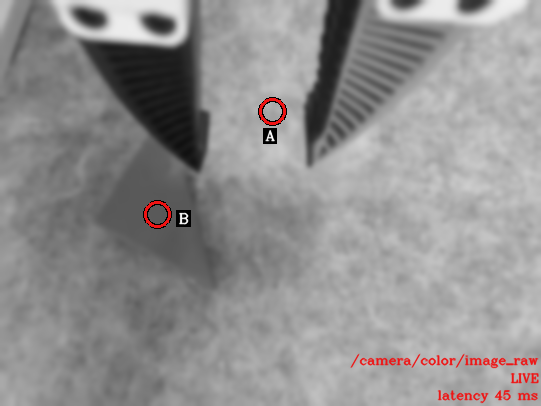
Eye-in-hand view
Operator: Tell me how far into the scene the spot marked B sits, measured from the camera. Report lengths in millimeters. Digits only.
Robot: 133
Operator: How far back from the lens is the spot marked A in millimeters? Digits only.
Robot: 149
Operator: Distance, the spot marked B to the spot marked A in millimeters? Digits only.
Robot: 56
